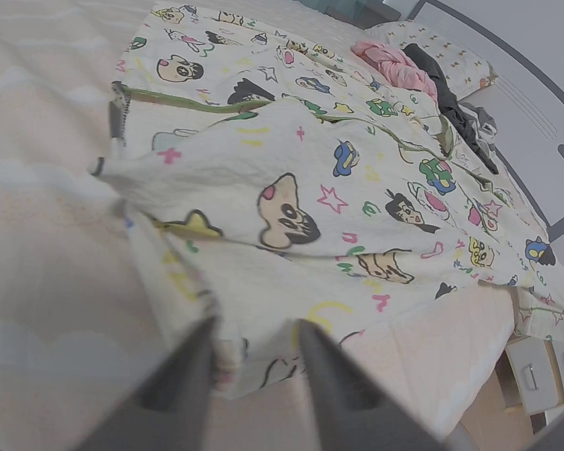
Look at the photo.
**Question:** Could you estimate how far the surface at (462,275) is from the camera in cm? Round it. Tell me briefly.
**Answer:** Its depth is about 20 cm.

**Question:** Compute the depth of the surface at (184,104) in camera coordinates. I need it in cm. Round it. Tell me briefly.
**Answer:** About 15 cm.

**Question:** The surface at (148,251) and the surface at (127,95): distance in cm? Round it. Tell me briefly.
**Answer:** Somewhere around 11 cm.

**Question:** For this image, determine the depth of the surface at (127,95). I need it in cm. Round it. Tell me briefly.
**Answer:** 13 cm, roughly.

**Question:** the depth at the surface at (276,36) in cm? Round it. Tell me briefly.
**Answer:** About 30 cm.

